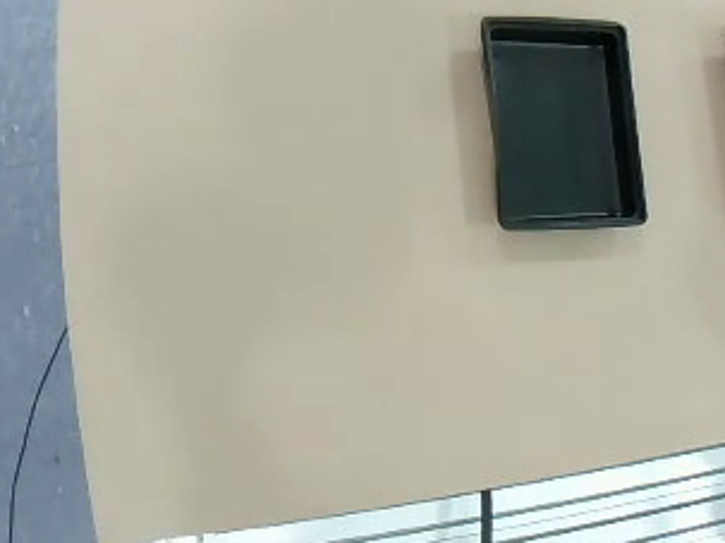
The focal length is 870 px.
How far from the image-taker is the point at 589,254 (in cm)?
74.6

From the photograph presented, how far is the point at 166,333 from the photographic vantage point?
0.676 meters

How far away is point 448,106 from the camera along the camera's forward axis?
73.7 centimetres

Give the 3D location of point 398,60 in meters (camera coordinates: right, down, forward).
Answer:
(0.028, -0.183, 0.733)

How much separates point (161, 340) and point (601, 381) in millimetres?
379

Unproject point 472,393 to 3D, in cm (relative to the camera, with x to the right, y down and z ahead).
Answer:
(9.2, 10.2, 71.4)

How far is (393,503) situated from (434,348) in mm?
134

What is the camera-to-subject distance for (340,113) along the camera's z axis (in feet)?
2.361

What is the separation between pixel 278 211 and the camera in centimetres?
70.1

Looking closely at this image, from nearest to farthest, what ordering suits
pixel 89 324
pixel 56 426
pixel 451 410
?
pixel 89 324
pixel 451 410
pixel 56 426

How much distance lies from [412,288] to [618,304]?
0.190 m

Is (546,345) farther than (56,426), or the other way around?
(56,426)

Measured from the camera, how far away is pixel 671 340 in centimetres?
75.2

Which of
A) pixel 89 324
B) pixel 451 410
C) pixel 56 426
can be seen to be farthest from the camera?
pixel 56 426

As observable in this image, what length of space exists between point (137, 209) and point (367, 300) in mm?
202

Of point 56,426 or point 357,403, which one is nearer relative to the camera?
point 357,403

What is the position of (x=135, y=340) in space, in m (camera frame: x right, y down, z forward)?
(-0.182, 0.053, 0.671)

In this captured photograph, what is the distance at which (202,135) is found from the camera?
2.288 ft

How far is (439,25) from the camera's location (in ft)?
2.438

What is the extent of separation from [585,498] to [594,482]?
0.81 inches

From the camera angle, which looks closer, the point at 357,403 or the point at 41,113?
the point at 357,403

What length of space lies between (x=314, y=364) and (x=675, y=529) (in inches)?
18.63

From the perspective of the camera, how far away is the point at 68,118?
0.679 m
